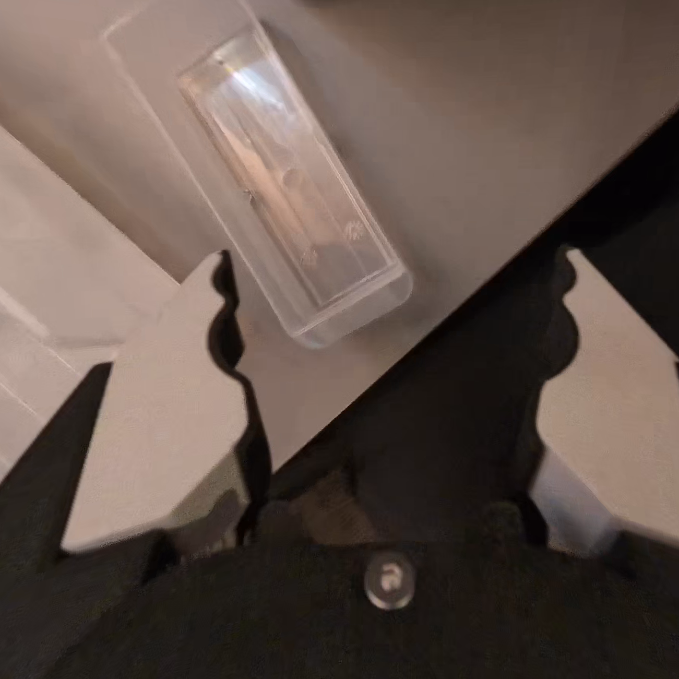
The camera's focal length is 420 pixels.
Looking at this photo, is point (326, 536) farther from the camera than point (650, 237)?
=> Yes
Looking at this photo, is point (320, 117) farther from the camera than point (211, 649)?
=> Yes
Looking at this photo, is point (529, 151) farther from the camera than point (179, 210)?
=> No
What depth would a depth sensor at the camera report for point (102, 23) in m?
=> Roughly 0.200 m
how far away is point (650, 237) from point (102, 23)
Measure in m.
=> Roughly 0.283 m
dist point (529, 151) to point (320, 117) in m?
=> Roughly 0.101 m
